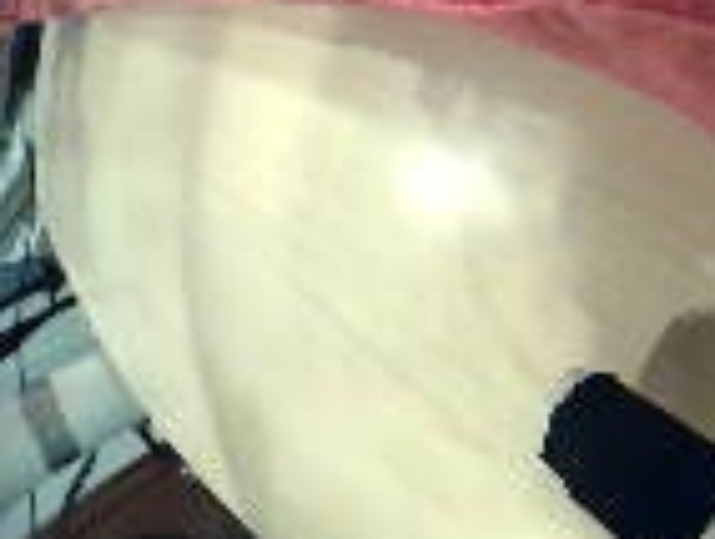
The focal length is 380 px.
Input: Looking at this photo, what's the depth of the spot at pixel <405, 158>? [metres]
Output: around 0.084 m
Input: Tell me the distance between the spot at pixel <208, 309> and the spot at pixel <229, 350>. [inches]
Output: around 0.8 in
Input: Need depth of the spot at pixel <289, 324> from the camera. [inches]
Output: around 5.2 in
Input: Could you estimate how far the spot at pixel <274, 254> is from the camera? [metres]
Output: around 0.126 m
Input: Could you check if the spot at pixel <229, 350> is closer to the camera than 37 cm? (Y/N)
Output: Y
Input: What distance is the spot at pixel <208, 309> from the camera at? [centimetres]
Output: around 17.1 cm
